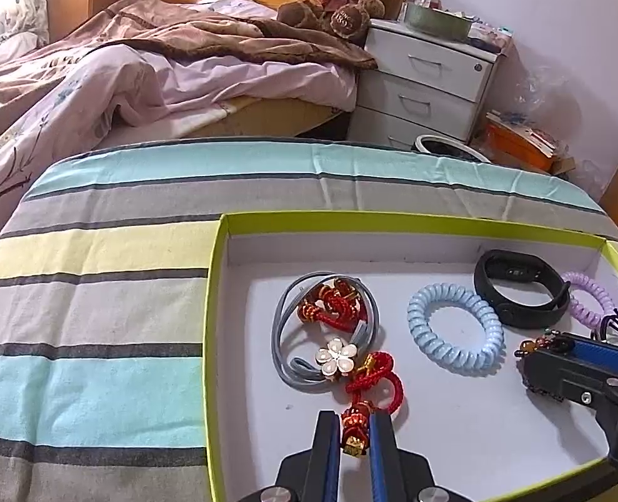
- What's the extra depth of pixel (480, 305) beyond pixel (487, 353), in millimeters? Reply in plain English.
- Estimated 28 millimeters.
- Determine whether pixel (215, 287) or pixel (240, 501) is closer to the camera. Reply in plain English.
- Pixel (240, 501) is closer.
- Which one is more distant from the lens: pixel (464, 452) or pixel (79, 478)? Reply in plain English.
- I think pixel (464, 452).
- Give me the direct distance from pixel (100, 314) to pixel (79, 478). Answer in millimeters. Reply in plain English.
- Roughly 85 millimeters.
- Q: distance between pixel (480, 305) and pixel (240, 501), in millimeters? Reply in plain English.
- That's roughly 166 millimeters.
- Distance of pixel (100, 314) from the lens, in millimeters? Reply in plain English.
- It's about 174 millimeters away.
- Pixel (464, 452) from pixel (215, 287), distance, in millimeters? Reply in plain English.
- That's roughly 126 millimeters.
